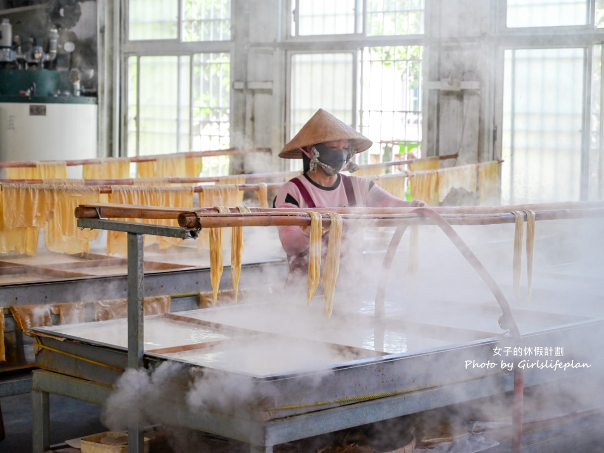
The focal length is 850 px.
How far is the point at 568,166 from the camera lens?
819cm

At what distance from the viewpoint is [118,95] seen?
37.4 ft

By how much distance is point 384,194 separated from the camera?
4.30 m

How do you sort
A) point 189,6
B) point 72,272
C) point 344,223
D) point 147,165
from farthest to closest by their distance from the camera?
point 189,6
point 147,165
point 72,272
point 344,223

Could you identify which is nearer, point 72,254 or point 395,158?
point 72,254

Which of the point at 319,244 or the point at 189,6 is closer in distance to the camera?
the point at 319,244

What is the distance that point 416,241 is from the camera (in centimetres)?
373

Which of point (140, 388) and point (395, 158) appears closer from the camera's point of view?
point (140, 388)

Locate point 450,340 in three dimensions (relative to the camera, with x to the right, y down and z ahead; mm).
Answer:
(611, 469, 3477)

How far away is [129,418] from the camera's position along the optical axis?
297 centimetres

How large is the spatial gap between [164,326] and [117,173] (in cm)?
438

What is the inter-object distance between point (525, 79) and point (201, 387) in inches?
254

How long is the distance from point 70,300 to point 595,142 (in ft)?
17.7

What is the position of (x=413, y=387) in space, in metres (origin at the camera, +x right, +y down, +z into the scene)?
(0.39, 0.57, 2.99)

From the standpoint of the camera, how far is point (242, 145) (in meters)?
10.3

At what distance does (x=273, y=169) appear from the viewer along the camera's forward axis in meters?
10.1

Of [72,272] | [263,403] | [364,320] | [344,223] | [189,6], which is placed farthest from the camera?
[189,6]

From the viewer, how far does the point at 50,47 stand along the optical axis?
1093 centimetres

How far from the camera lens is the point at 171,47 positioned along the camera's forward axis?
35.7 ft

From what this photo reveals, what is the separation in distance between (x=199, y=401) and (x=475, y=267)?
3.86 feet

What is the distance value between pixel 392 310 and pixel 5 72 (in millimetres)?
7978

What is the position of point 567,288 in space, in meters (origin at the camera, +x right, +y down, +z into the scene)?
(1.53, 0.36, 4.88)

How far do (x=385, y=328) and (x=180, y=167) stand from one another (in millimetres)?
5179
